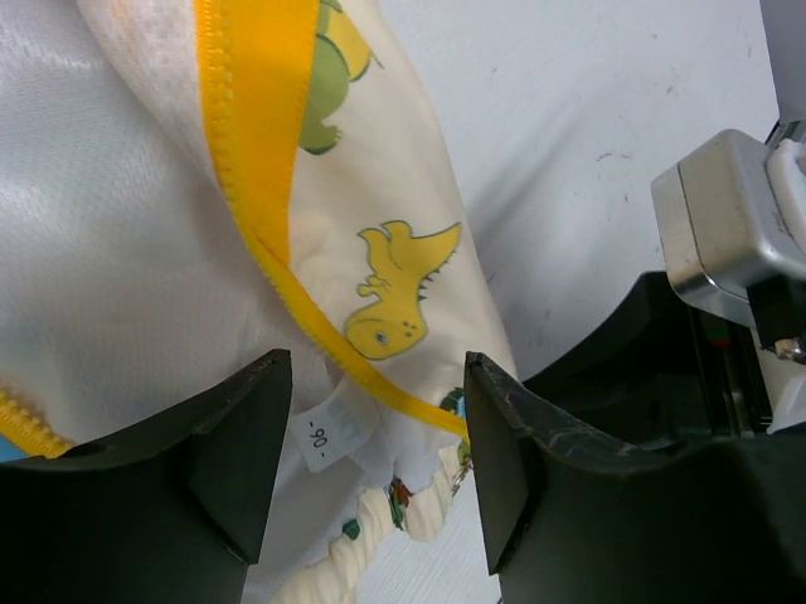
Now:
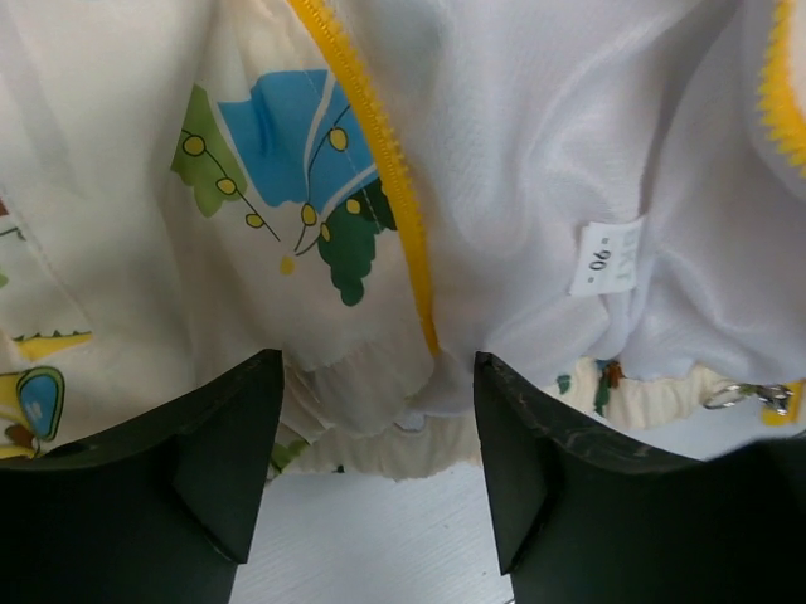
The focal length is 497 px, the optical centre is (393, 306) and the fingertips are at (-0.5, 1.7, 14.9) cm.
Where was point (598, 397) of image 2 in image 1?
[395, 515]
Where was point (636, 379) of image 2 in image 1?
[420, 490]
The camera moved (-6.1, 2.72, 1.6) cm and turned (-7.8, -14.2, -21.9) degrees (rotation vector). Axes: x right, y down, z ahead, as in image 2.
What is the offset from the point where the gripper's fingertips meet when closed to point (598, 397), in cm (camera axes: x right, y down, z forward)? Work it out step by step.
Match in image 1: (395, 515)
Lens distortion: small
Without the rotation = (395, 515) rotated by (7.8, 14.2, 21.9) degrees = (451, 452)
Disparity in x = 451 − 598 = -147 px
Pixels from centre = 451 − 393 = 58 px
Depth = (focal length × move right − pixels from centre × move ahead) / disparity = (497 × (-6.1) − 58 × 1.6) / (-147) = (-3031.7 − 92.8) / (-147) = -3124.5 / (-147) = 21.3 cm
Right of the camera = (x − centre x) × depth / focal length = (598 − 393) × 21.3 / 497 = 8.8 cm
Down from the camera = (y − centre y) × depth / focal length = (397 − 306) × 21.3 / 497 = 3.9 cm
Offset = (right, down, depth) − fingertips = (8.8, 3.9, 21.3) − (-0.5, 1.7, 14.9) = (9.3, 2.2, 6.4) cm
Between the fingers? no
